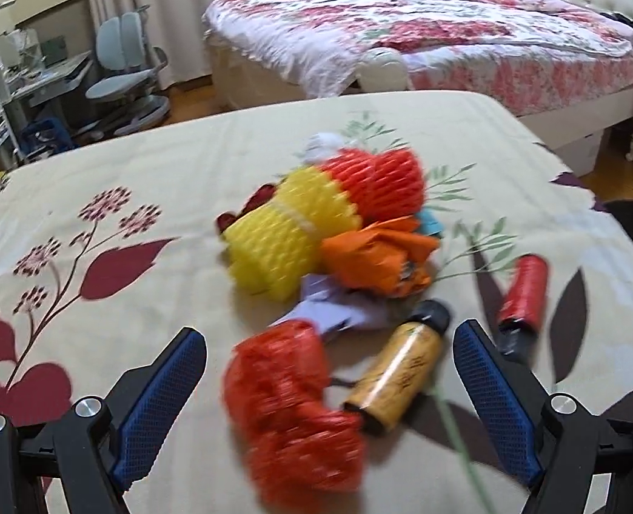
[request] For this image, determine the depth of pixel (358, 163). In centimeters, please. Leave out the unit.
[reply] 21.9
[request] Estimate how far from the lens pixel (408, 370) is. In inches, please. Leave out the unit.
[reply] 5.9
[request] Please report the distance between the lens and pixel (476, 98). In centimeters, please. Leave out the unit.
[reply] 41.9
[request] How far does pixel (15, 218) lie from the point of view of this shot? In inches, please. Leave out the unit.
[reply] 12.9
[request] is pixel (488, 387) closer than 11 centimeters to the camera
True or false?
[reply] true
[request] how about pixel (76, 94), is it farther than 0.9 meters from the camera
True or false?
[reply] true
